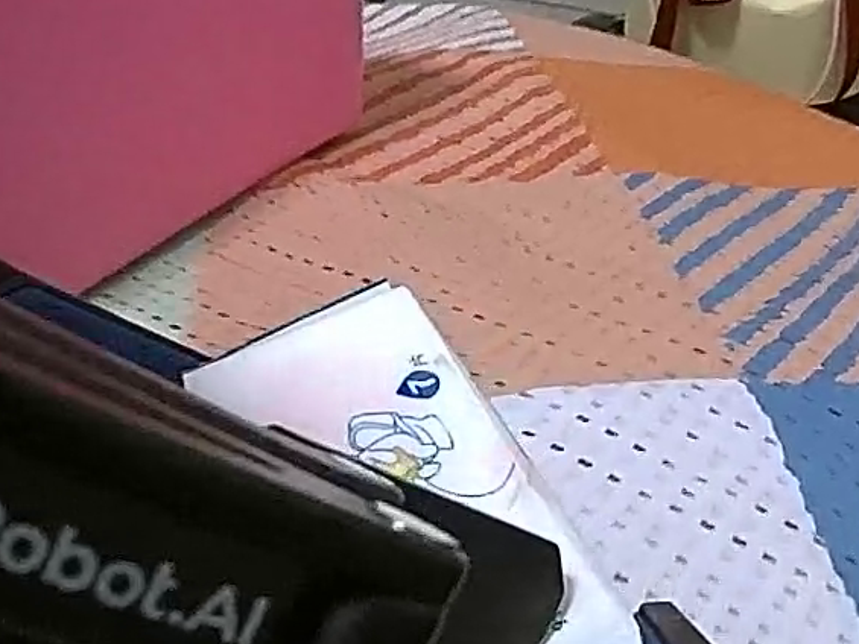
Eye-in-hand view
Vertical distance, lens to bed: 0.139 m
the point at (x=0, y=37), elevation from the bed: 0.067 m
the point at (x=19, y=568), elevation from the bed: 0.091 m
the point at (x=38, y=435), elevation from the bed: 0.099 m
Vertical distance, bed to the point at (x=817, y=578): 0.000 m
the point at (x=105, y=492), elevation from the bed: 0.094 m
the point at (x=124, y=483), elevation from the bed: 0.095 m
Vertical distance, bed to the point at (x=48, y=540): 0.092 m
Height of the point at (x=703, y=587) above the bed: 0.000 m
